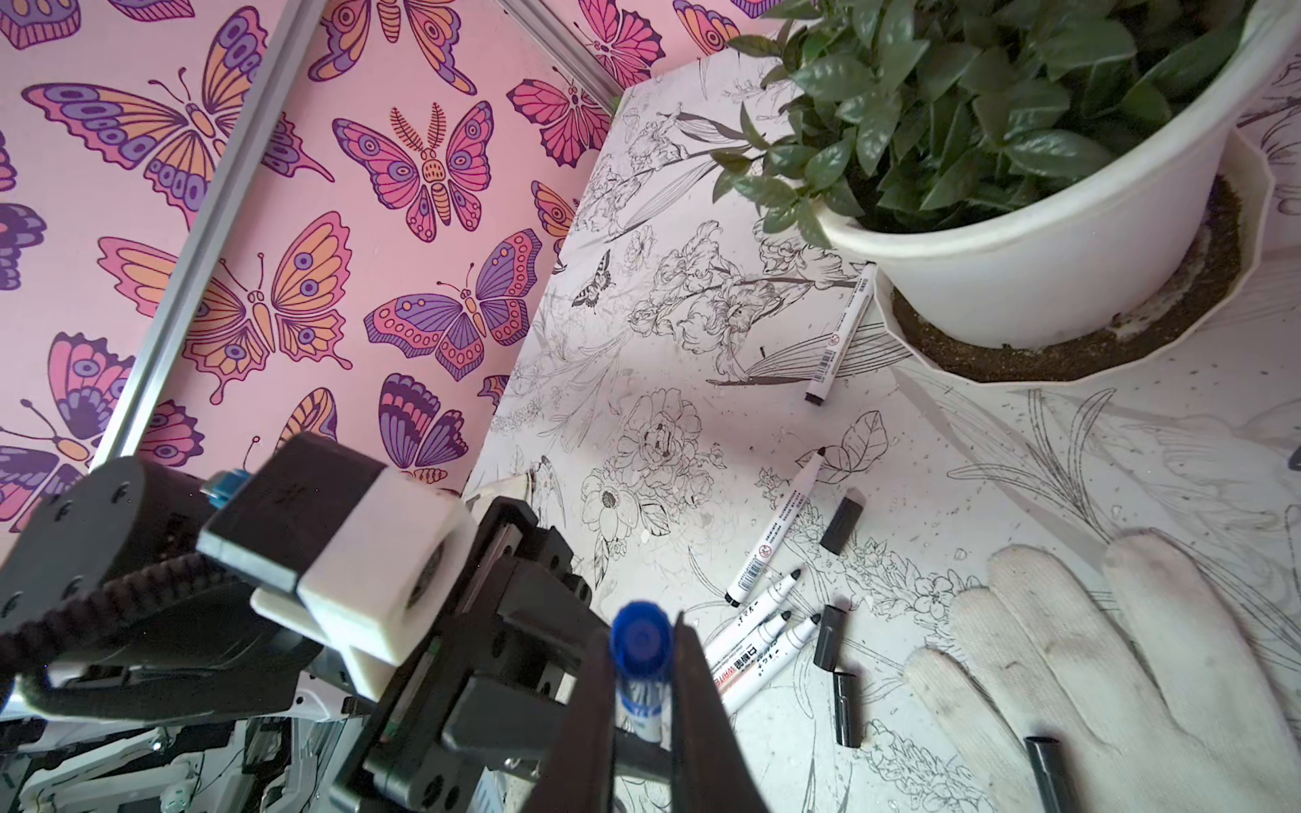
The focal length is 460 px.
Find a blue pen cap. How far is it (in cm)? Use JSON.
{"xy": [639, 633], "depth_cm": 8.4}
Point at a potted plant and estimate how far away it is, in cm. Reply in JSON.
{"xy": [1064, 193], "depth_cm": 15.0}
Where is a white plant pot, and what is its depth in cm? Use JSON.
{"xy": [1027, 278], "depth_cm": 19.4}
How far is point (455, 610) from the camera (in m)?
0.165
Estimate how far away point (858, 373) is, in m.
0.328
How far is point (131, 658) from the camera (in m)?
0.136
